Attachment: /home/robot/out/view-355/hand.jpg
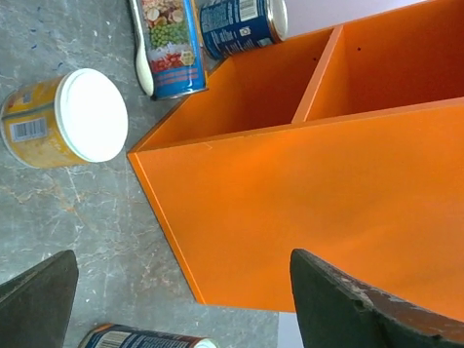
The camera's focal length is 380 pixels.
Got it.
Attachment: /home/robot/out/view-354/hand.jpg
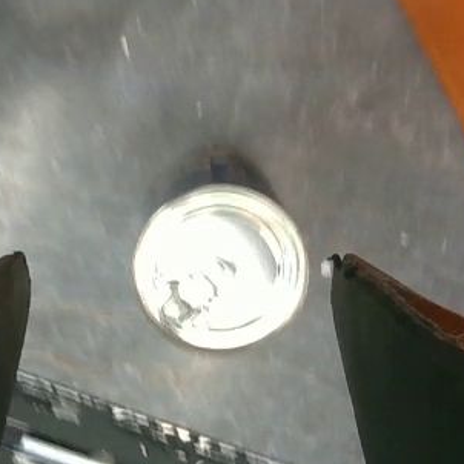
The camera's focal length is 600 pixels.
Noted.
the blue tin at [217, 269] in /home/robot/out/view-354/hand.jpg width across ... 3 inches.
